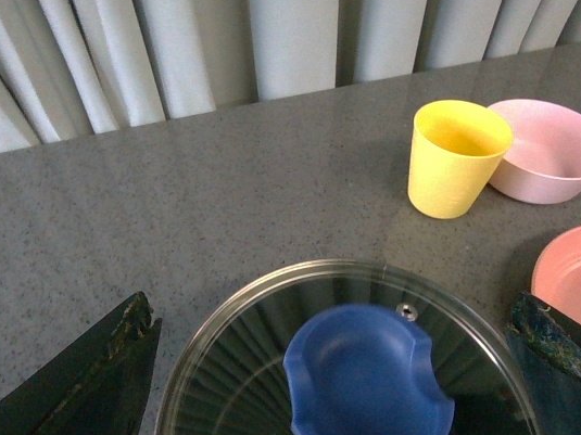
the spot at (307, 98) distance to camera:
21.1 in
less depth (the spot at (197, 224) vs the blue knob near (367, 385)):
The blue knob near (367, 385)
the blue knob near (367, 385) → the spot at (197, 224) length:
10.3 in
